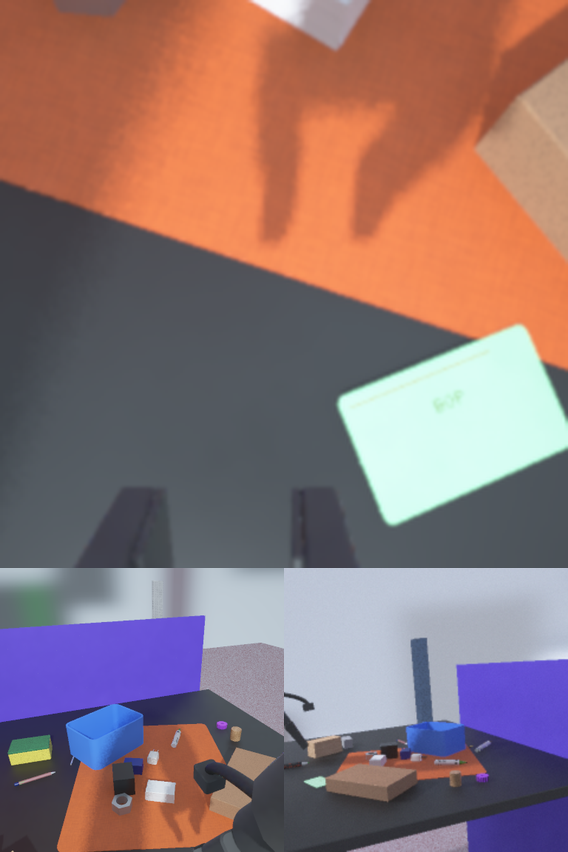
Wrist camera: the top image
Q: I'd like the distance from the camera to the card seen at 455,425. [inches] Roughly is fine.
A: Approximately 8 in.
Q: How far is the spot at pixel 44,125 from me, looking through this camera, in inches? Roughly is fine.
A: Approximately 9 in.
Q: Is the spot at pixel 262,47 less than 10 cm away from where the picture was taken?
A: No.
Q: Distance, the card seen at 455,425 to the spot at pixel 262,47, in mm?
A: Approximately 180 mm.
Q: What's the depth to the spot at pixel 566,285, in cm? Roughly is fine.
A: Approximately 21 cm.
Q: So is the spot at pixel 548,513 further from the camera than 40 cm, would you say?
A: No.
